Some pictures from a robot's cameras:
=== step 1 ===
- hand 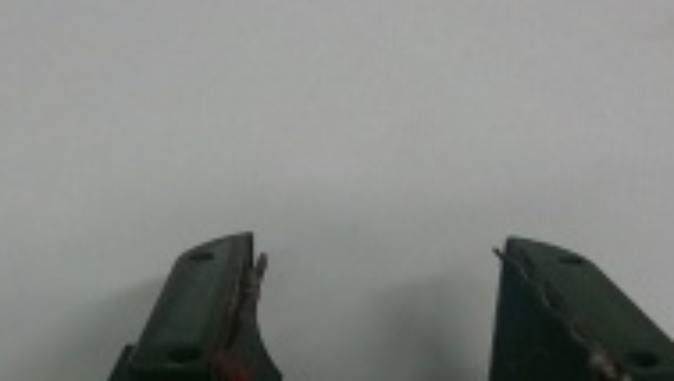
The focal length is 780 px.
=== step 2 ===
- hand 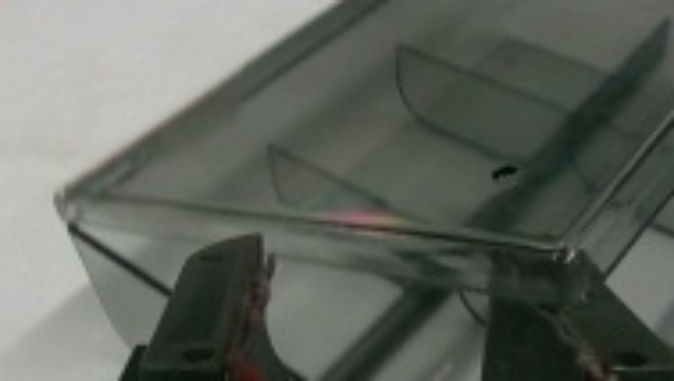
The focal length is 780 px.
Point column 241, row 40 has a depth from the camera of 30.5 centimetres.
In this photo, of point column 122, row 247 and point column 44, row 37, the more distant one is point column 44, row 37.
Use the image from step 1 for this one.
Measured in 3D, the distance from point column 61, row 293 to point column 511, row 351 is 6.6 centimetres.
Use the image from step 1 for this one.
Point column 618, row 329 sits 7.6 centimetres from the camera.
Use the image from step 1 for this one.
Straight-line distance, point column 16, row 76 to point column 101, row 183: 2.9 centimetres.
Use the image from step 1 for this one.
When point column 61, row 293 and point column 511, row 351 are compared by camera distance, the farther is point column 61, row 293.
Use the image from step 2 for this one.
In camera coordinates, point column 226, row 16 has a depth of 32.1 centimetres.
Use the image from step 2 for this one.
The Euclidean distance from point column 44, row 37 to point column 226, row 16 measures 7.4 centimetres.
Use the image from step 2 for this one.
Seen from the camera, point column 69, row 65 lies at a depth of 30.0 centimetres.
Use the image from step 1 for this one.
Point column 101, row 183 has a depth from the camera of 12.6 centimetres.
